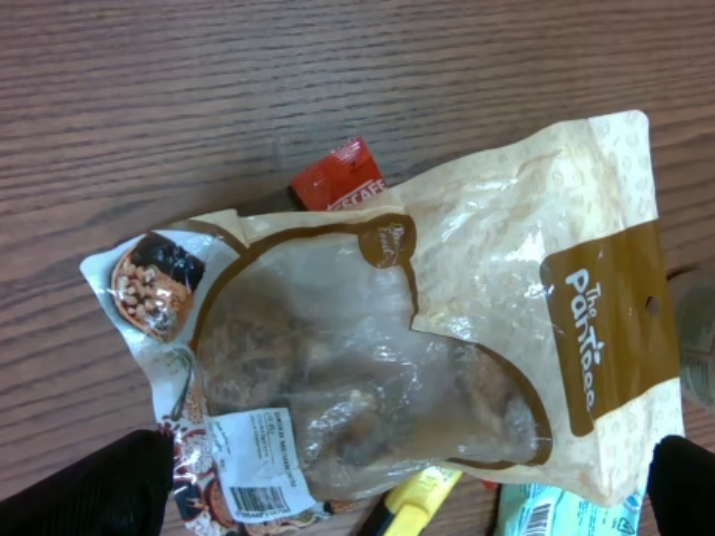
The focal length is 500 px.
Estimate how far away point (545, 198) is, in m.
0.172
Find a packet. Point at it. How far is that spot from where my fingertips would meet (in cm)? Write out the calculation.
Where the fingertips would meet: pixel (411, 460), depth ≈ 9.5 cm
Packet: pixel (405, 334), depth ≈ 18.6 cm
Ahead = object depth − fingertip depth = 18.6 − 9.5 = 9.1 cm
Right of the fingertips ≈ -0.2 cm
Down from the fingertips ≈ -1.3 cm
Total distance = √(ahead² + right² + down²) = √(9.1² + (-0.2)² + (-1.3)²) = 9.2 cm
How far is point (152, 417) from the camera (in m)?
0.217
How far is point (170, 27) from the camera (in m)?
0.194
